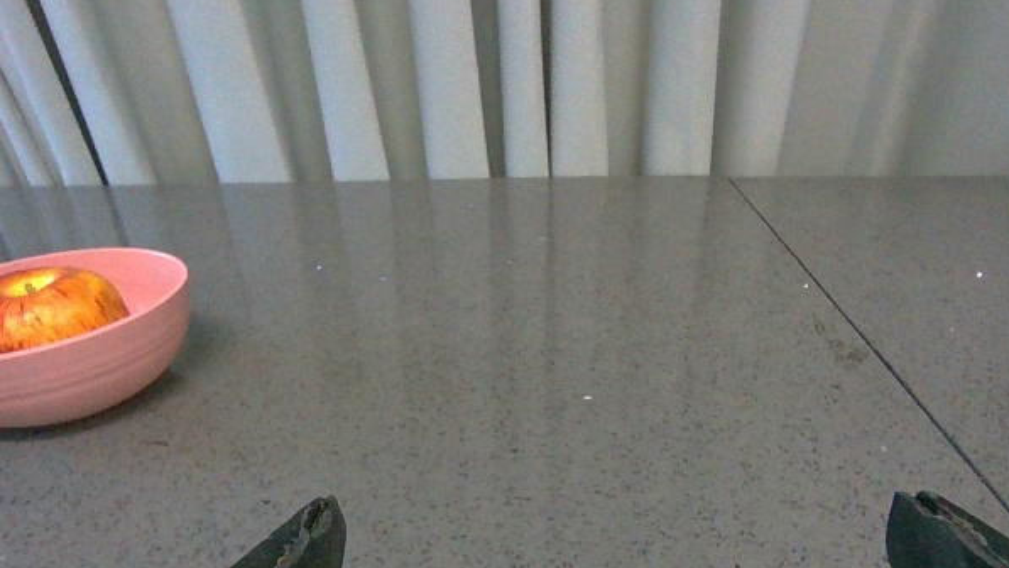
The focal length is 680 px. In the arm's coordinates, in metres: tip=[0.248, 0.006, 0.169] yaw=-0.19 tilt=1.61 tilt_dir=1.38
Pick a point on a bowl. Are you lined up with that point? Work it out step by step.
Bowl: pixel (85, 344)
Spot straight below the gripper: below the image
Error right in the image ≈ -0.210 m
Error up in the image ≈ 0.183 m
Image right, in the arm's axes = (cos(yaw), sin(yaw)) = (cos(-0.19), sin(-0.19)) = (0.982, -0.189)
Image up, in the arm's axes = (-sin(yaw), cos(yaw)) = (0.189, 0.982)
Move = error right × image right + error up × image up = -0.210 × (0.982, -0.189) + 0.183 × (0.189, 0.982) = (-0.172, 0.219) m
Goal = tip + move = (0.248, 0.006) + (-0.172, 0.219) = (0.076, 0.225) m
Distance to move = √((-0.172)² + 0.219²) = 0.278 m
Lined up (within 0.02 m)? 0.278 ≥ 0.02, so no
